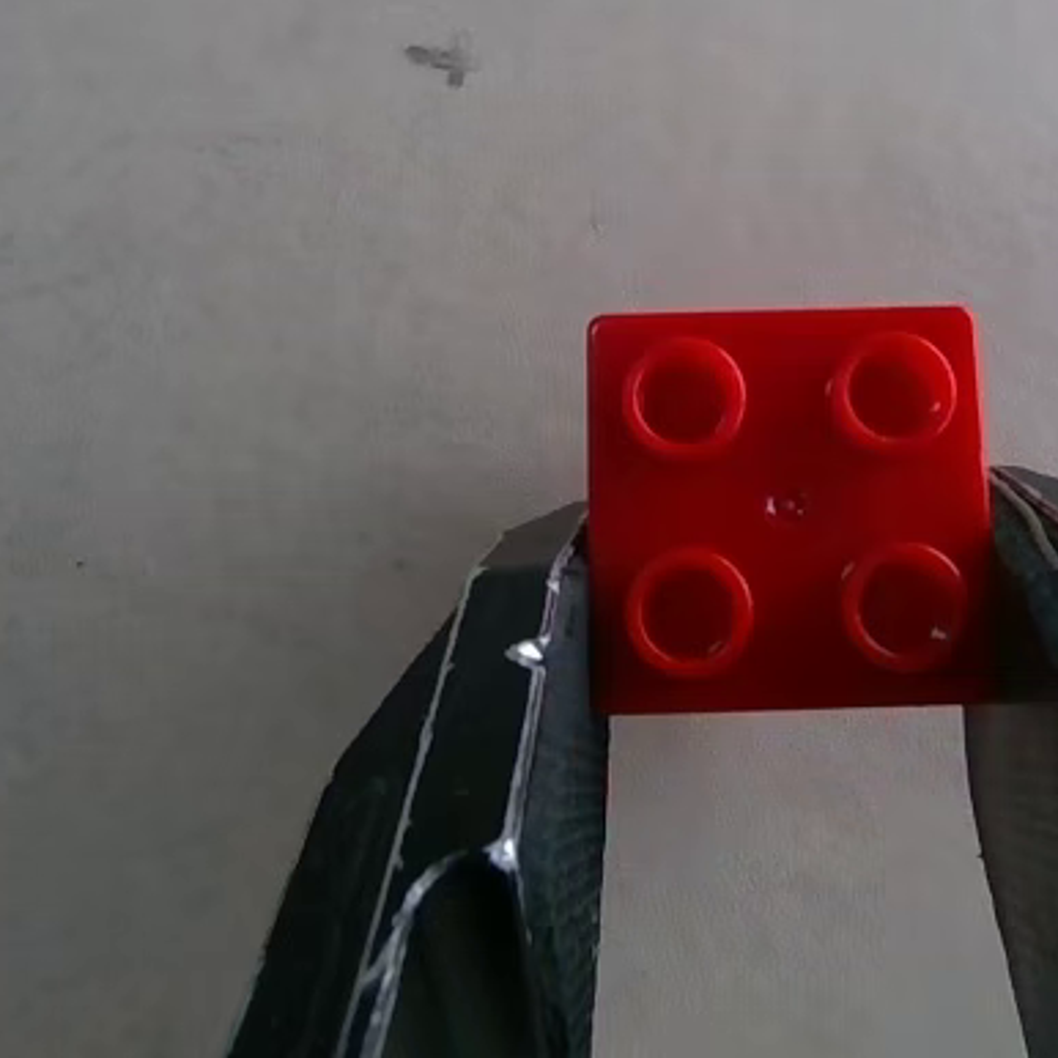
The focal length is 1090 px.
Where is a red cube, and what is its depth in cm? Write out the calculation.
Location: (793, 552)
Edge pixels: (589, 515), (986, 502)
Apparent span = √((986 − 589)² + (515 − 502)²) = 397 px
Actual span ≈ 3.1 cm
Distance from the camera = focal length × actual span / apparent span = 1090 × 3.1 / 397 = 8.5 cm
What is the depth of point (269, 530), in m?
0.130
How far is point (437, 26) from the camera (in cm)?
14.9
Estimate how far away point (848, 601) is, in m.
0.081
